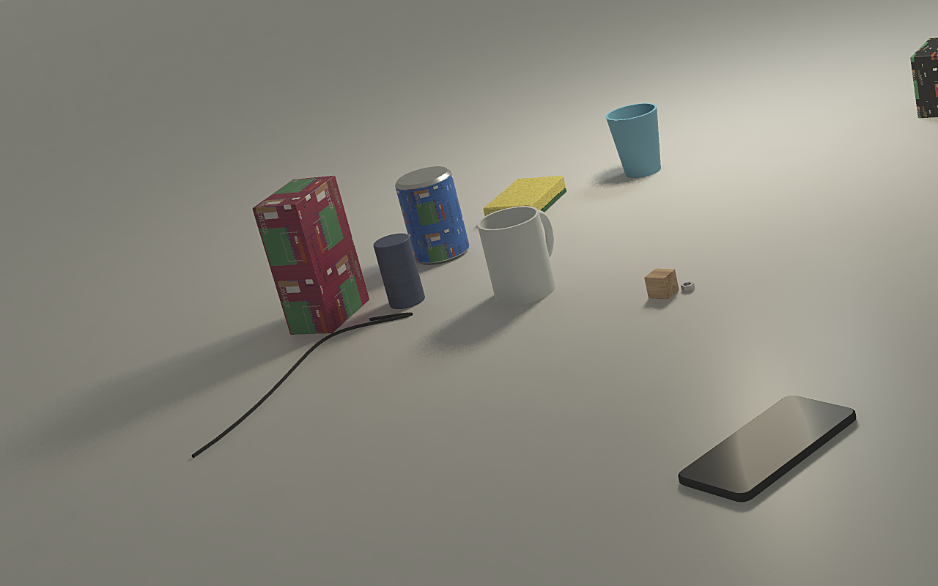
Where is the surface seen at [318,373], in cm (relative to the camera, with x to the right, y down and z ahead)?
(-16.8, 9.0, 166.7)

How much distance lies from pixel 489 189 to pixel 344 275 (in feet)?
1.378

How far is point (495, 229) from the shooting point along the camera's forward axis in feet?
5.534

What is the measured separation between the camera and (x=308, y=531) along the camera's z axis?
4.371ft

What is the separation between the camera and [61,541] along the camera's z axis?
1428 mm

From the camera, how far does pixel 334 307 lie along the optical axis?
5.824 feet

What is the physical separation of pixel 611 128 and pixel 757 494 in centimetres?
90.8

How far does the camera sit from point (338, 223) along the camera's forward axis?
5.877 feet

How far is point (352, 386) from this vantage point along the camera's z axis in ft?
5.283

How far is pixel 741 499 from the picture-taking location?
120.5 centimetres

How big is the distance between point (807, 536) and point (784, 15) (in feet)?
5.770

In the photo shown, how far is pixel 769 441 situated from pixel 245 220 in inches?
47.75

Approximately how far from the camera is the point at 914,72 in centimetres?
197.7

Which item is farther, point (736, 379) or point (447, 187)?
point (447, 187)

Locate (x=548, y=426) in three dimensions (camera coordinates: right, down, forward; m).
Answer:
(0.075, 0.127, 1.413)

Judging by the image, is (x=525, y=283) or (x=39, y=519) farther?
(x=525, y=283)

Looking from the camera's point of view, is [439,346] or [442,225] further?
[442,225]
